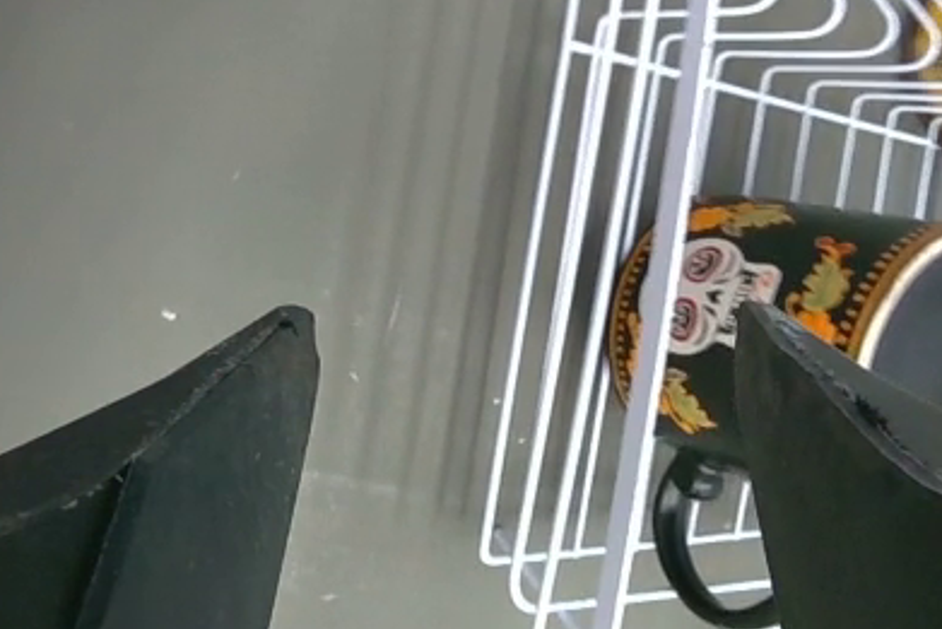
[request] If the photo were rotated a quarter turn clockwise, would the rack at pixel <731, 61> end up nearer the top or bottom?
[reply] bottom
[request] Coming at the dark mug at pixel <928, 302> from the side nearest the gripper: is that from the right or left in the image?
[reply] left
